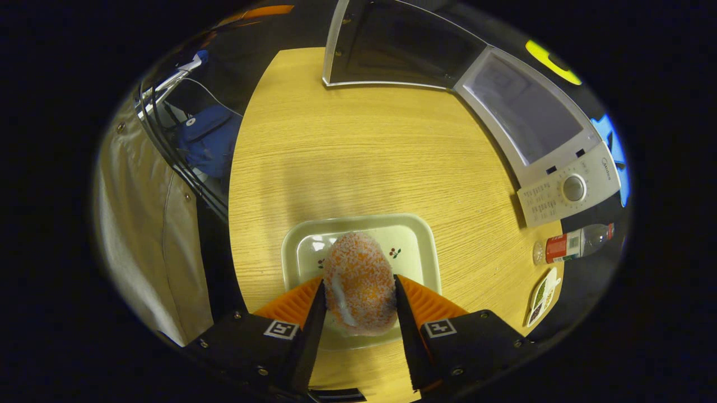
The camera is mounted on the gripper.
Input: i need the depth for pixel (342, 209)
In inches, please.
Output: 7.2 inches
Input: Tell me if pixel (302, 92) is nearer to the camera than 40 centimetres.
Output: yep
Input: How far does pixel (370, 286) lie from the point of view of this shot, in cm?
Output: 11.7 centimetres
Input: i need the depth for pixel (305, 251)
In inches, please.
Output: 6.5 inches
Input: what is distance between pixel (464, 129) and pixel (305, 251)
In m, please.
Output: 0.362 metres
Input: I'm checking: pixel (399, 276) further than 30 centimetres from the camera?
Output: nope
